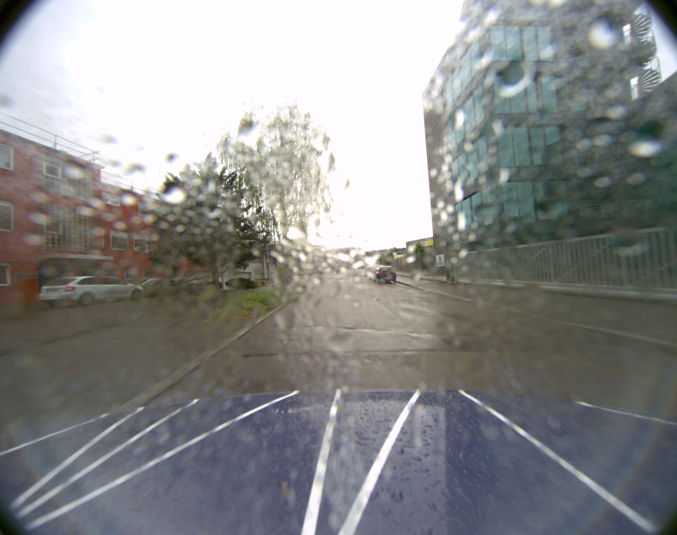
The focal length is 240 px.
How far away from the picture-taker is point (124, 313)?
9.09 m

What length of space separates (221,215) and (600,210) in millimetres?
26726

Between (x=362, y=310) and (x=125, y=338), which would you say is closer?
(x=125, y=338)

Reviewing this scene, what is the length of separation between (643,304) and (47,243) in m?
27.3

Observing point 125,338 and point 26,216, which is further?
point 26,216

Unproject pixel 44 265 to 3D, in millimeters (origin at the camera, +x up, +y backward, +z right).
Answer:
(270, -14288, -17739)

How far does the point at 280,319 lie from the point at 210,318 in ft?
6.79

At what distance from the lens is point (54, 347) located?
5.21 m

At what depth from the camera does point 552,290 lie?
31.0 feet

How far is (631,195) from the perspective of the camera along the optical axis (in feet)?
60.0

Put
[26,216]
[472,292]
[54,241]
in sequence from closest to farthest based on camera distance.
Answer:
[472,292]
[26,216]
[54,241]

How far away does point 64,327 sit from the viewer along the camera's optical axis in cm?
692

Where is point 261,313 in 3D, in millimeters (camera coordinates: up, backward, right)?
(-1517, -8315, -2748)

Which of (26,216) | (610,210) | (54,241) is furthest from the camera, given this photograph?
(610,210)

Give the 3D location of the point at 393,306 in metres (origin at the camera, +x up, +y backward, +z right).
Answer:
(-1.48, -9.85, 2.23)

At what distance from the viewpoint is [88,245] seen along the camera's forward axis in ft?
52.5

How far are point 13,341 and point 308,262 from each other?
63.5m

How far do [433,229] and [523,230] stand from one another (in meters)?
10.1

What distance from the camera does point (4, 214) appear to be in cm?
1421

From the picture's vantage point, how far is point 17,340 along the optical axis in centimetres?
562

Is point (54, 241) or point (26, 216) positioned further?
point (54, 241)

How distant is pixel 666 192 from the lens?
51.9 feet

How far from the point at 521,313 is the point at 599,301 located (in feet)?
11.1
